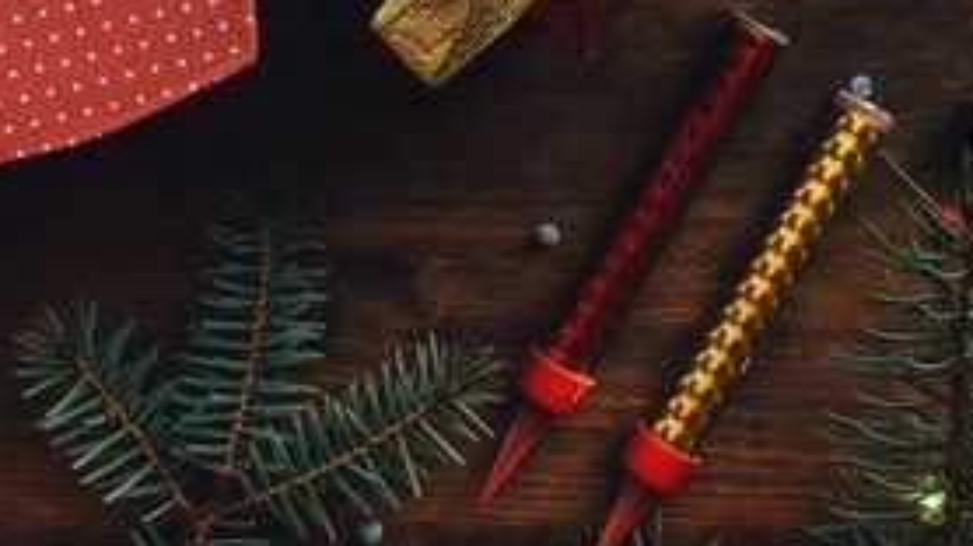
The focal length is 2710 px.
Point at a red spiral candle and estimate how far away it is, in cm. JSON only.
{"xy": [635, 243], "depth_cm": 48.5}
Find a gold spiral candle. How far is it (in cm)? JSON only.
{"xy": [743, 320], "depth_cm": 48.7}
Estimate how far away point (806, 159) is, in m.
0.49
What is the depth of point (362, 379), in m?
0.49
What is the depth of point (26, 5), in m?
0.46
